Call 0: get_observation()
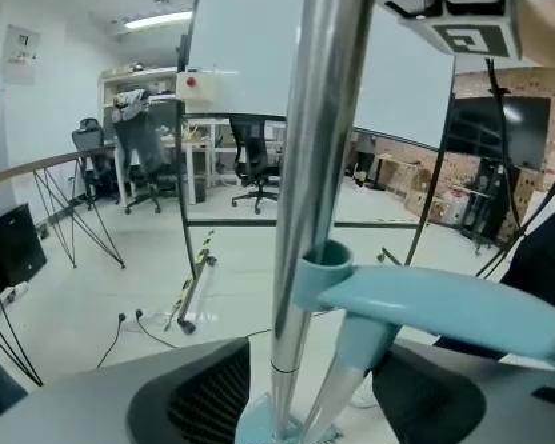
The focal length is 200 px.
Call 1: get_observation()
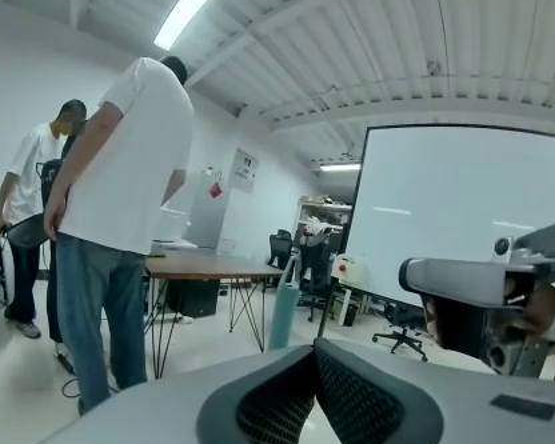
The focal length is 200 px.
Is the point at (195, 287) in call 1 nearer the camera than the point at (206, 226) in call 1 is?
yes
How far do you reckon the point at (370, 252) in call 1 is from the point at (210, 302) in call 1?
1.75 meters
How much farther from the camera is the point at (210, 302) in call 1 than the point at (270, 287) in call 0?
0.93 meters
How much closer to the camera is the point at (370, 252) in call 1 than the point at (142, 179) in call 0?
1.12 meters
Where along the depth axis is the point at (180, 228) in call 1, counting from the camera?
1.66 meters
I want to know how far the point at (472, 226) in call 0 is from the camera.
1.89 meters
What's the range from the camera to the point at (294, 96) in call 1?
2.55 meters
